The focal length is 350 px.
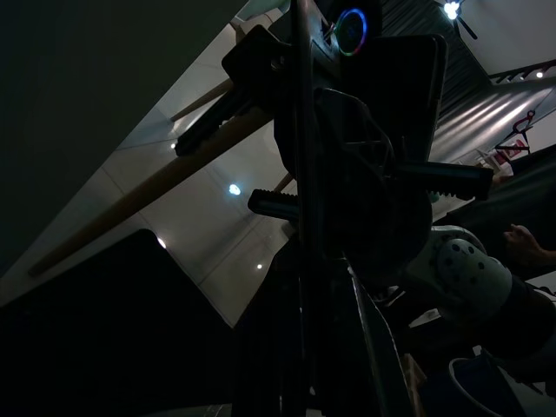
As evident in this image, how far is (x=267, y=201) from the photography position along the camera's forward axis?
0.615ft

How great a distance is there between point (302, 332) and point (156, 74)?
0.405 metres

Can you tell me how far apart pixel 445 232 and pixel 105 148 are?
0.422 meters

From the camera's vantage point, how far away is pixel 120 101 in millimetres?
409

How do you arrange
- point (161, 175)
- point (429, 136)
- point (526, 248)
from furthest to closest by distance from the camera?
1. point (526, 248)
2. point (161, 175)
3. point (429, 136)

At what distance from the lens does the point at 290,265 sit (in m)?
0.087

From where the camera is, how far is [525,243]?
959 mm

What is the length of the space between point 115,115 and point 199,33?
144 millimetres

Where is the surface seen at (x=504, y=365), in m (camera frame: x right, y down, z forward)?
(0.186, 0.131, 0.285)

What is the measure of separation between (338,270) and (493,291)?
23.1cm

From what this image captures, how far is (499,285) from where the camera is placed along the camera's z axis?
0.844 feet

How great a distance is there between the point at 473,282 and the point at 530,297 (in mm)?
47

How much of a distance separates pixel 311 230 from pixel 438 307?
0.231 meters

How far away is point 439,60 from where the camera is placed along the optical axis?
179mm

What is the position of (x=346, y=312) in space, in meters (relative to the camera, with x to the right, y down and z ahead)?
(0.014, 0.022, 0.073)

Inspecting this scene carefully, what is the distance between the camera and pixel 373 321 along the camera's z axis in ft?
0.244

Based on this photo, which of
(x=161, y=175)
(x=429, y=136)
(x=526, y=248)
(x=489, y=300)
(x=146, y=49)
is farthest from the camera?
(x=526, y=248)

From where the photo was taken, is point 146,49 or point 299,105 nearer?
point 299,105

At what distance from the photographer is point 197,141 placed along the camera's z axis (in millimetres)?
179

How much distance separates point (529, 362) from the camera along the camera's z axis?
0.265 meters

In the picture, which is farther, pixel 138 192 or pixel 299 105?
pixel 138 192

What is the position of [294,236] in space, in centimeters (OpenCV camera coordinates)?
(0.4, 0.8, 10.1)
